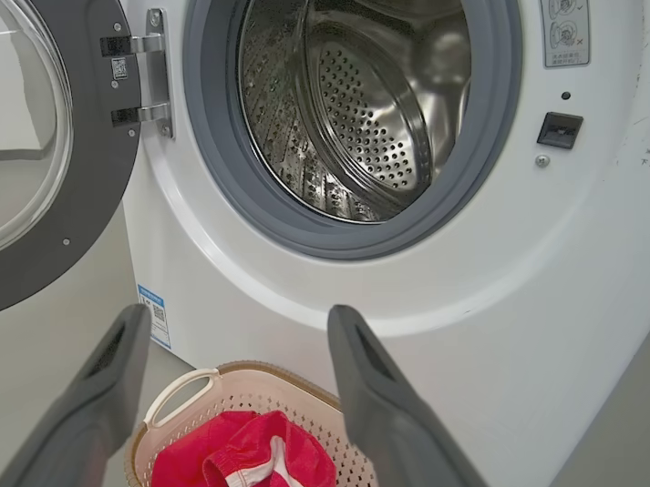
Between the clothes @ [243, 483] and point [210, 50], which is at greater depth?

point [210, 50]

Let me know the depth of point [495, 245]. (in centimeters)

37.7

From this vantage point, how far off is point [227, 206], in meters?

0.511

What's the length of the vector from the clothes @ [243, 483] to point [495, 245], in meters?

0.291

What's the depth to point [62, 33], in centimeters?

37.8

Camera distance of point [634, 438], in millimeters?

693

